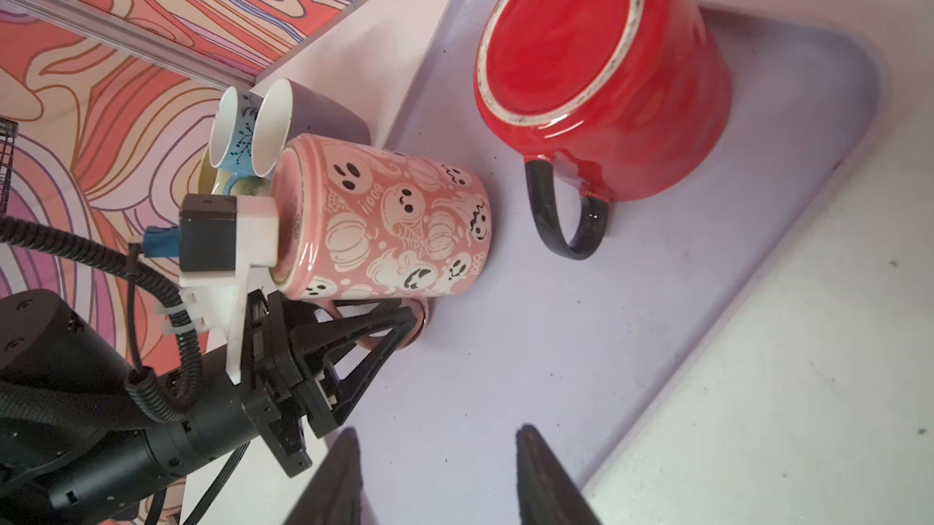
Would a line sliding down from the top of the photo reach the pink mug located at (385, 220) before the red mug located at (602, 72)?

no

After exchanging the positions of the red mug located at (602, 72) and the pink mug located at (385, 220), would the camera see the pink mug located at (385, 220) as the nearer of the two?

yes

To tow the red mug located at (602, 72) over to the pink mug located at (385, 220), which way should the robot drag it, left or right?

left

If the image's left-right axis were kept as is, which side of the pink mug located at (385, 220) would the red mug located at (602, 72) be on: right or left?

right

